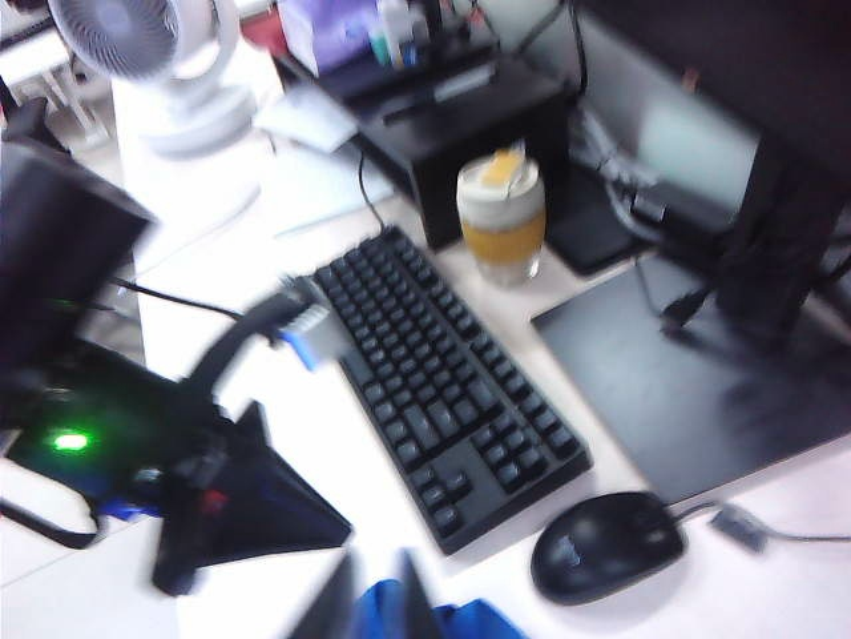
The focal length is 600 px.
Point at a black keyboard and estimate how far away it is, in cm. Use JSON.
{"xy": [476, 445], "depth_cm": 48.5}
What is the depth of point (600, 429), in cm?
51.1
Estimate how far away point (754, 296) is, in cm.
50.4
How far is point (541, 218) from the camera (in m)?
0.595
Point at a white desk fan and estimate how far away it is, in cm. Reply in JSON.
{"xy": [134, 40], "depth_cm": 93.8}
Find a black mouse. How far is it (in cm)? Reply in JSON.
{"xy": [609, 542], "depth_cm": 41.5}
